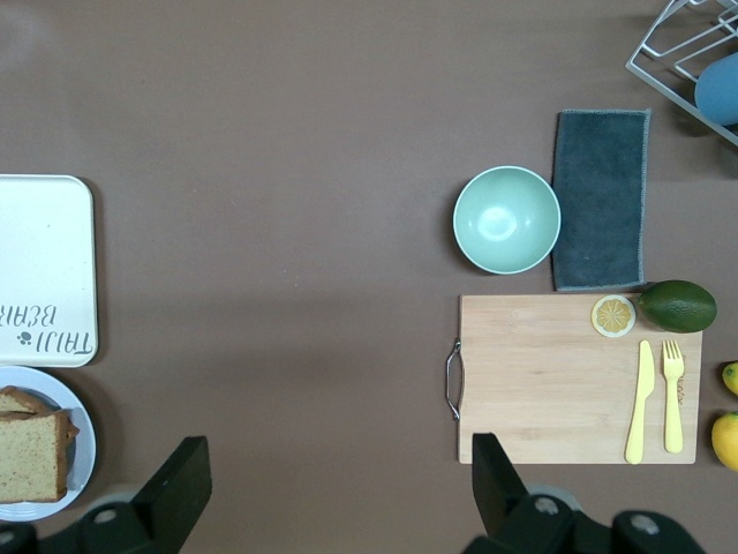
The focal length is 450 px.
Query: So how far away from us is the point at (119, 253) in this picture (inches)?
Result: 24.2 in
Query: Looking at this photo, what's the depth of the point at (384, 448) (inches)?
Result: 24.7 in
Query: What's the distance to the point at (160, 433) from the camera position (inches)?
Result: 24.9 in
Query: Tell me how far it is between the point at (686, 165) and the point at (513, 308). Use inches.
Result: 11.9 in
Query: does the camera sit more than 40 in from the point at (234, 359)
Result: No
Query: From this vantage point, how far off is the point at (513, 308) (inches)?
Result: 23.7 in
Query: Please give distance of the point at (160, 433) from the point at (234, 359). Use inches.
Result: 6.1 in
